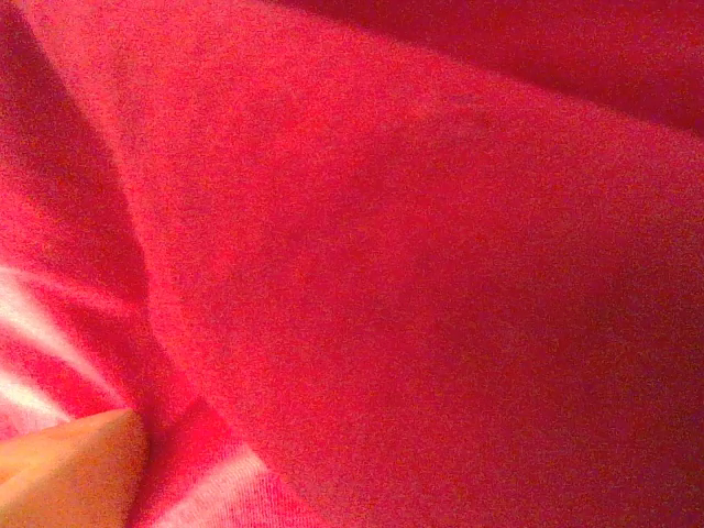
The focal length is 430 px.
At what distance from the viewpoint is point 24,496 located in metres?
0.061

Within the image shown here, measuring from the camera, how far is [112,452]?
0.082 meters

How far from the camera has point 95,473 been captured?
0.253ft

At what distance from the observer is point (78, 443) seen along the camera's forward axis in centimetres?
7.4

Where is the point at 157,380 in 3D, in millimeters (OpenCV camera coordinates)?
(-45, 27, 97)

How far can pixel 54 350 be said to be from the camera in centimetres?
9.9

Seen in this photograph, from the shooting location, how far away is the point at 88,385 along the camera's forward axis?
0.321 ft

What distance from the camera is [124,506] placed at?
0.284ft

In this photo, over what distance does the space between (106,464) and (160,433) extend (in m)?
0.015

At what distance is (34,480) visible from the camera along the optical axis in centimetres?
6.4

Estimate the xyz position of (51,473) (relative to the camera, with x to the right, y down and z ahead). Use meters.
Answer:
(-0.048, 0.033, 0.067)

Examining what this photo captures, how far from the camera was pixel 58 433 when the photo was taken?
7.8 cm

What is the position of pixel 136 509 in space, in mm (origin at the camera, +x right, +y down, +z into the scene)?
(-45, 51, 88)
